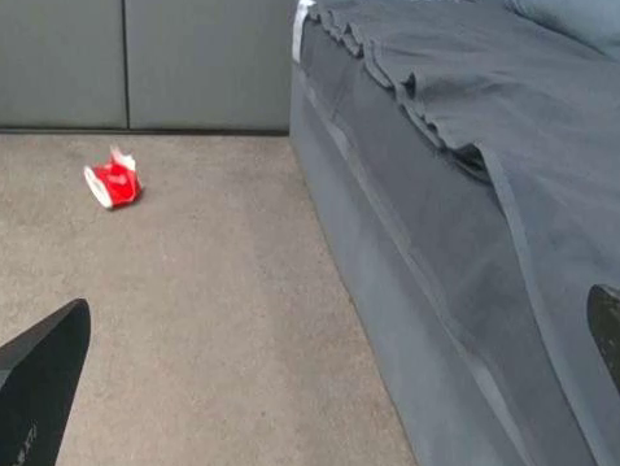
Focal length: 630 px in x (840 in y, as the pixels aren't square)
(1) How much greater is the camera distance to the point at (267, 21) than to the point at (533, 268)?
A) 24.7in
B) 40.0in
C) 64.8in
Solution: B)
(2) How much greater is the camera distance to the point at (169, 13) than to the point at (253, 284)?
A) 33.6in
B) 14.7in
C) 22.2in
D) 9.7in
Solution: B)
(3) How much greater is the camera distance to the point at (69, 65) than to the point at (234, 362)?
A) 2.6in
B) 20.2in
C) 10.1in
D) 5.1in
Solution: B)
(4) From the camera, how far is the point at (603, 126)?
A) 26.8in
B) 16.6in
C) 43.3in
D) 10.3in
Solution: A)
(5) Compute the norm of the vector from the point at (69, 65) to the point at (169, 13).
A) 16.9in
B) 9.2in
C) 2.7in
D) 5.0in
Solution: B)
